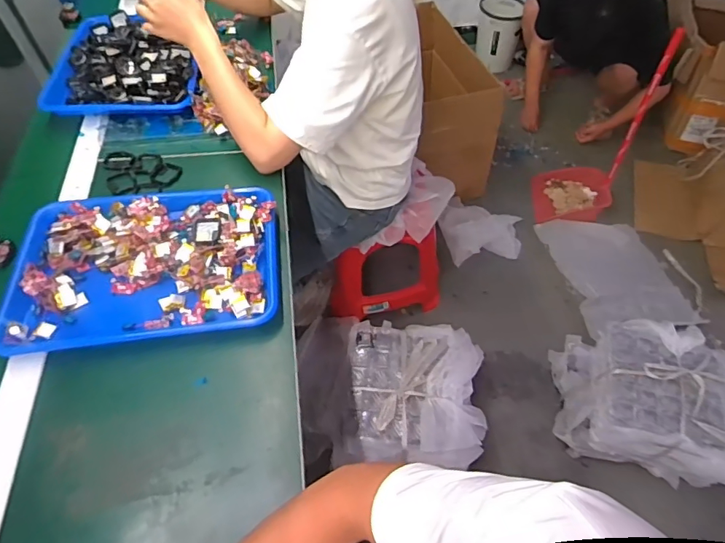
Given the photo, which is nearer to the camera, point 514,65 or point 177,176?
point 177,176

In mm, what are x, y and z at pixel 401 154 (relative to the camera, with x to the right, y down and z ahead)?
(83, -239, 955)

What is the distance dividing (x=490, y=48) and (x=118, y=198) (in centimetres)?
185.8

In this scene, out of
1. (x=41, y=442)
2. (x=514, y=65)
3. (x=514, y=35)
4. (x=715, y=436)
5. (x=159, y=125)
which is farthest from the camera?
(x=514, y=65)

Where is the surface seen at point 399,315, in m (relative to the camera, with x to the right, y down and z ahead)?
(0.120, 0.138, 1.453)

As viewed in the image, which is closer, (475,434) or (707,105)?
(475,434)

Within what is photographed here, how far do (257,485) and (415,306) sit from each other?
1.01 metres

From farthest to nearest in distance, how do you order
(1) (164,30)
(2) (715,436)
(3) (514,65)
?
(3) (514,65)
(2) (715,436)
(1) (164,30)

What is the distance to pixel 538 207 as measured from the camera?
5.440ft

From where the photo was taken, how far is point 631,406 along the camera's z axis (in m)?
1.02

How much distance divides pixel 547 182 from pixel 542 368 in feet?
2.52

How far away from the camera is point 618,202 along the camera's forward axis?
5.358 ft

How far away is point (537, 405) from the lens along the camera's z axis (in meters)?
1.23

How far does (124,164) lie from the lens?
80.6 cm

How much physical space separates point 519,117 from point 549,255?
0.76 meters

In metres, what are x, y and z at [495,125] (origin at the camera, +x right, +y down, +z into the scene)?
(0.428, -0.466, 1.456)

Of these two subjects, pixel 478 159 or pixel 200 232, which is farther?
pixel 478 159

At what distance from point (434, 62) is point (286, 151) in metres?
1.24

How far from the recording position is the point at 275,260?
67.2 cm

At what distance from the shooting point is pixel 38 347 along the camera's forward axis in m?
0.60

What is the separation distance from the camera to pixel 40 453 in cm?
54.8

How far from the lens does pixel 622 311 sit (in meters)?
1.39

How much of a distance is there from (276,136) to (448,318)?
0.90 m
